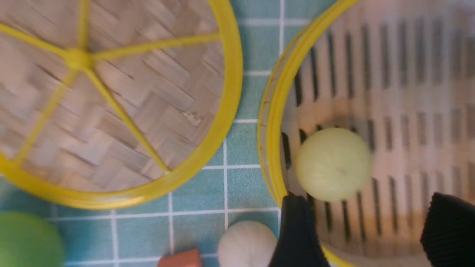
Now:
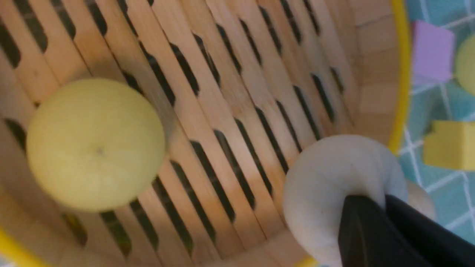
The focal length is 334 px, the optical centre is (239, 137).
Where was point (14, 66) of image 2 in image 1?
[297, 105]
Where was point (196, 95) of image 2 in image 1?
[389, 152]
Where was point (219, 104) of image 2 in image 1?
[402, 162]
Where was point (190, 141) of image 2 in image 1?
[372, 178]
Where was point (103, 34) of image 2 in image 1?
[349, 99]
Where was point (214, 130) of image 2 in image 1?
[389, 176]
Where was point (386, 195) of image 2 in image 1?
on the gripper
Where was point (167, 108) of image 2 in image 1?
[369, 154]
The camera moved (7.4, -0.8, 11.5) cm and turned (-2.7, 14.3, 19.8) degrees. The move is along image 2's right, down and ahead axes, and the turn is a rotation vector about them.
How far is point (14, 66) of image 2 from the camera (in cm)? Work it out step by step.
Match in image 1: (297, 105)
Lens distortion: small
Corrected for the turn = (297, 105) rotated by (2.7, -14.3, -19.8) degrees = (198, 86)
Disparity in x = 198 - 14 = 184 px
Pixels from centre = 198 - 239 = -41 px
Depth = (focal length × move right - pixels from centre × move ahead) / disparity = (334 × 7.4 - (-41) × 11.5) / 184 = (2471.6 - (-471.5)) / 184 = 2943.1 / 184 = 16.0 cm
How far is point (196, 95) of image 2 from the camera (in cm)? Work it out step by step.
Match in image 1: (389, 152)
Lens distortion: small
Corrected for the turn = (389, 152) rotated by (2.7, -14.3, -19.8) degrees = (293, 102)
Disparity in x = 293 - 196 = 97 px
Pixels from centre = 293 - 239 = 54 px
Depth = (focal length × move right - pixels from centre × move ahead) / disparity = (334 × 7.4 - 54 × 11.5) / 97 = (2471.6 - 621) / 97 = 1850.6 / 97 = 19.1 cm
